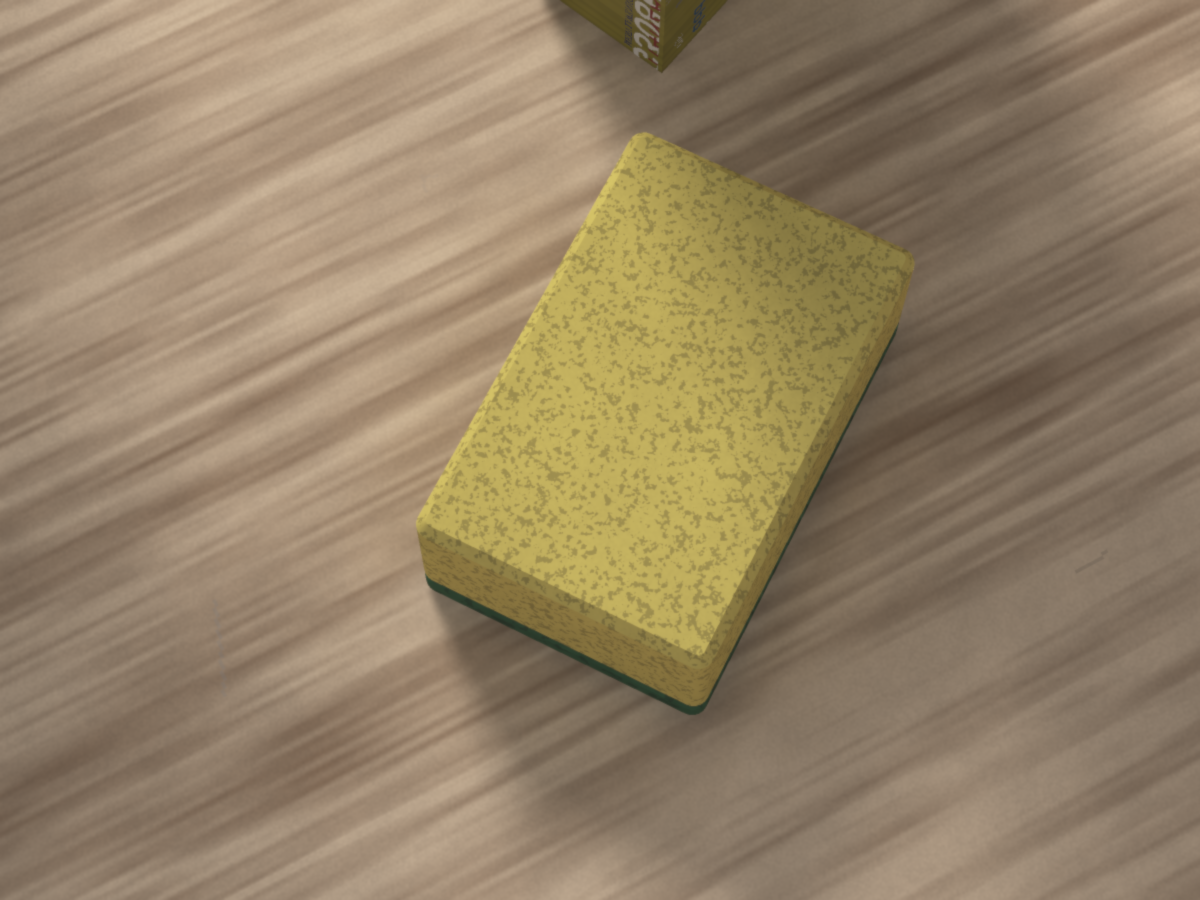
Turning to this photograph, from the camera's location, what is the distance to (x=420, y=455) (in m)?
0.55

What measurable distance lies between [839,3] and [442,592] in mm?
162

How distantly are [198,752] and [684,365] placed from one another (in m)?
0.12

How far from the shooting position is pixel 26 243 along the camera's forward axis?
0.57 m

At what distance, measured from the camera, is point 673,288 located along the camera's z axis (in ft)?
1.73

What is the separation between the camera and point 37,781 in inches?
20.86

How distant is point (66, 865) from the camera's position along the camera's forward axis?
20.62 inches

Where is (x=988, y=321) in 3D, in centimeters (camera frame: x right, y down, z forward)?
(8.2, -2.7, 56.6)

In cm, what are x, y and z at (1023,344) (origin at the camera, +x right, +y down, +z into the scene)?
(8.9, -2.2, 56.4)

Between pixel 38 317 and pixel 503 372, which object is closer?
pixel 503 372

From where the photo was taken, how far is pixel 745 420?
0.52m

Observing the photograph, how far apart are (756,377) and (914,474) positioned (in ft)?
0.17

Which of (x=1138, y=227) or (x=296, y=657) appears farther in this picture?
(x=1138, y=227)

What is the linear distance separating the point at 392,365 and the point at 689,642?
10.0 centimetres

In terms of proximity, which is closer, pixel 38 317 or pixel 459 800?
pixel 459 800

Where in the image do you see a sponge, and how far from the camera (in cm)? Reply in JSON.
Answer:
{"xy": [664, 421], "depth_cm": 51.8}

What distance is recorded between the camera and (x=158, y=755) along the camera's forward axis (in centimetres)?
53.2

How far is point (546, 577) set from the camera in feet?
1.66
